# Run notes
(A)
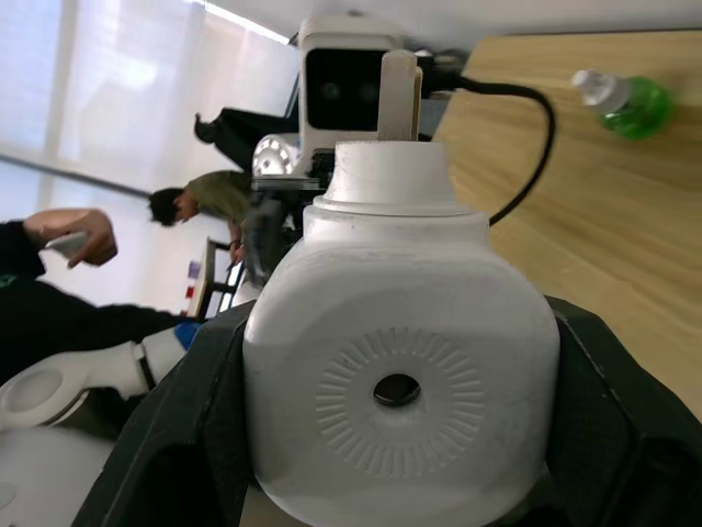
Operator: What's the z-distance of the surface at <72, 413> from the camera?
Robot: 12.2 inches
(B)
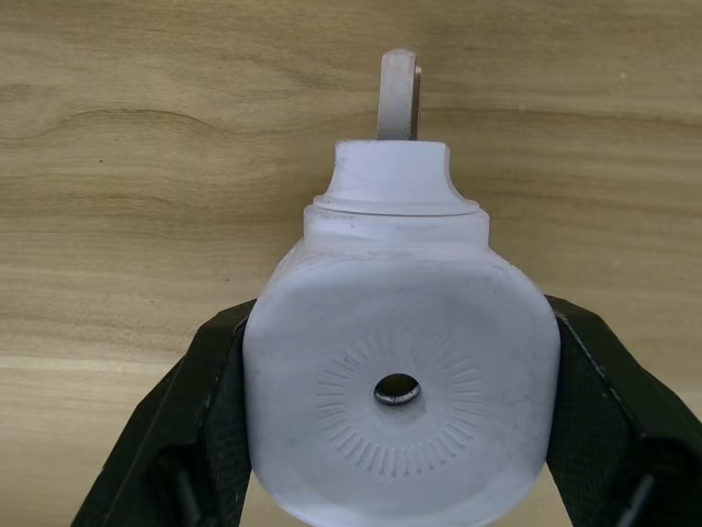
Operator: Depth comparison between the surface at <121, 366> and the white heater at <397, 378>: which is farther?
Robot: the surface at <121, 366>
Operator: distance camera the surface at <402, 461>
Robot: 3.1 inches
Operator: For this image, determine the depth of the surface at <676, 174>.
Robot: 4.5 inches
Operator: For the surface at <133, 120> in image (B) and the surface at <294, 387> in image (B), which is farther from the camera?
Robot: the surface at <133, 120> in image (B)
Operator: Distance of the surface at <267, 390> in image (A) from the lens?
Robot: 2.9 inches
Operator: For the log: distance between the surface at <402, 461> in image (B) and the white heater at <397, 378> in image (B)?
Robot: 0.6 inches
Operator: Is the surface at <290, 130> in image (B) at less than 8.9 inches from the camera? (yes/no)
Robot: yes
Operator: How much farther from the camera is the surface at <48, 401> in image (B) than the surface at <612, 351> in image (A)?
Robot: 2.8 inches
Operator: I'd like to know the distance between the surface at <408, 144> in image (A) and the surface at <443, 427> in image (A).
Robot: 2.0 inches
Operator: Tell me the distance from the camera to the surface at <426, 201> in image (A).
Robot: 3.1 inches
